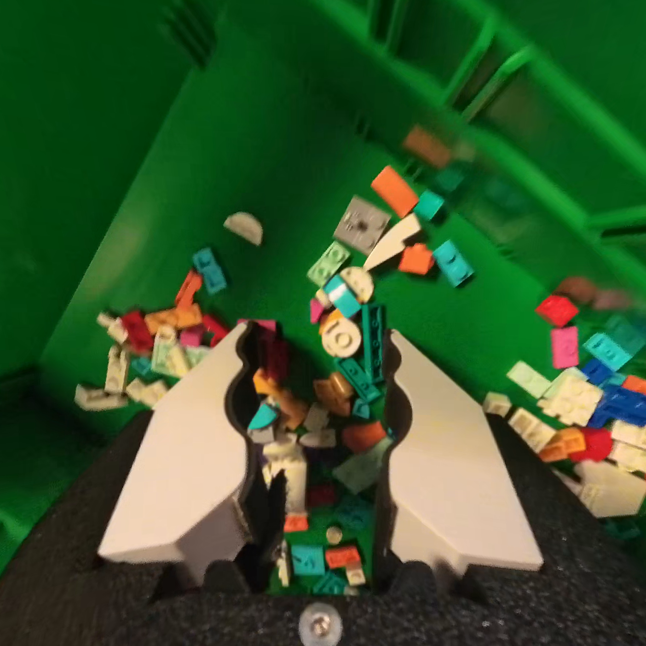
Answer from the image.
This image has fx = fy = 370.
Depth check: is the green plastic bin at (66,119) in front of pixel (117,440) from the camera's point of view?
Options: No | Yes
No
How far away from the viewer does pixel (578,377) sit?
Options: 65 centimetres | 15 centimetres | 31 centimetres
15 centimetres
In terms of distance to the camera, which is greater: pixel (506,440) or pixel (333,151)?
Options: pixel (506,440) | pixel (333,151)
pixel (333,151)
